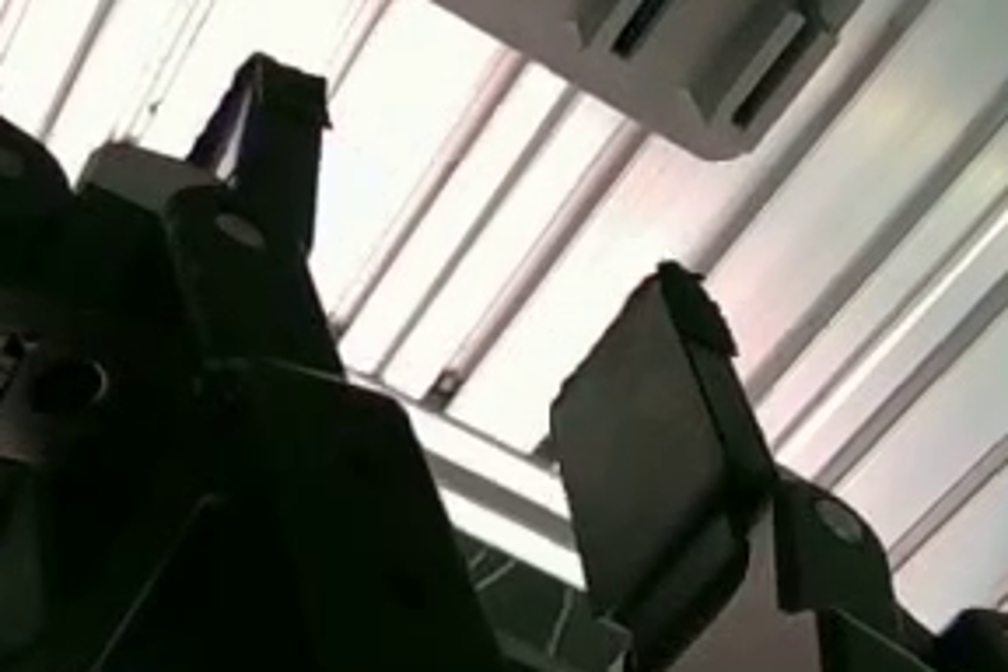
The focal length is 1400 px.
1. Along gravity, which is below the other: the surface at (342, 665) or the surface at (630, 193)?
the surface at (630, 193)
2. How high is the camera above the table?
14 inches
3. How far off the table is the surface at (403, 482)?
11 inches
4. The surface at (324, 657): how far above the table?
12 inches
